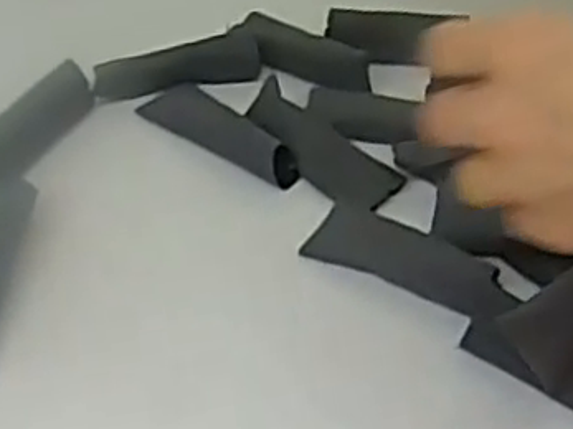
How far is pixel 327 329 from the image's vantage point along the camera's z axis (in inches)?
22.08

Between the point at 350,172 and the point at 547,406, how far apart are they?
7.01 inches

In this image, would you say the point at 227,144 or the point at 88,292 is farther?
the point at 227,144

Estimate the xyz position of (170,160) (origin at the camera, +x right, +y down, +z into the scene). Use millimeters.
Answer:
(-67, -32, 633)

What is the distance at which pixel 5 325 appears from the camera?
1.815 feet

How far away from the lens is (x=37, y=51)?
685 millimetres

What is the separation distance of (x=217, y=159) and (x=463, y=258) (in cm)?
15.9

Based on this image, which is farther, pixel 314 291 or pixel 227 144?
pixel 227 144

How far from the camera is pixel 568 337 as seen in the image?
1.709 feet

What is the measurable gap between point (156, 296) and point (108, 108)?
0.143m

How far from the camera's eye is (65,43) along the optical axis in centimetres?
69.4

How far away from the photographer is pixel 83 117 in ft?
2.132

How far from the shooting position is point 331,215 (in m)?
0.609

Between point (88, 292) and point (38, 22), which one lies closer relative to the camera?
point (88, 292)

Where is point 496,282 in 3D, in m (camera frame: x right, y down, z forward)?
(0.110, 0.036, 0.560)

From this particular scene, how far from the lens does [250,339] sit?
0.558 m

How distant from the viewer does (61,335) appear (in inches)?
21.81

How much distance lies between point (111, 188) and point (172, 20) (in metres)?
0.157

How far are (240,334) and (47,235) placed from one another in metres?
0.122

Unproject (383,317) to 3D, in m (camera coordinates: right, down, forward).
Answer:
(0.052, 0.054, 0.565)

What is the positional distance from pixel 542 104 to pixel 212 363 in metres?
0.283
